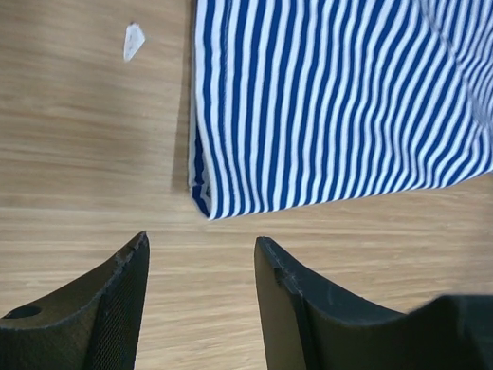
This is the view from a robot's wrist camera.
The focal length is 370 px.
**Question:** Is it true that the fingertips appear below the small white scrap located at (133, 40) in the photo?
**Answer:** yes

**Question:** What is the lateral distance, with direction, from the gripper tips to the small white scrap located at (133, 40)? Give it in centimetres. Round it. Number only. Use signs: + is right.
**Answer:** -3

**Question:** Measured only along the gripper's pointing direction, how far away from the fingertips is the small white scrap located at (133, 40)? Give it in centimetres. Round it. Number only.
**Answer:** 8

